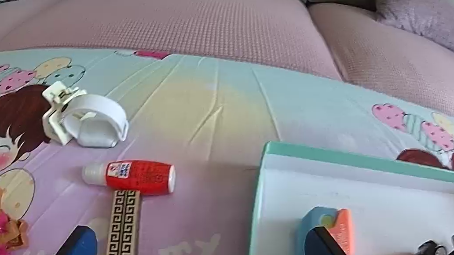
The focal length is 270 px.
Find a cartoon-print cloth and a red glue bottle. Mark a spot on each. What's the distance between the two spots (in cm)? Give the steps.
Cartoon-print cloth: at (203, 115), depth ≈ 26.5 cm
Red glue bottle: at (152, 178), depth ≈ 19.8 cm
Offset in the image plane ≈ 6.9 cm
Depth offset = 26.5 − 19.8 = 6.7 cm
Straight-line distance = √(offset in the image plane² + depth offset²) = √(6.9² + 6.7²) = 9.6 cm
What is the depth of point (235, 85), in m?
0.30
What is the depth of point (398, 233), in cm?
17.5
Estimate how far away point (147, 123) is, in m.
0.26
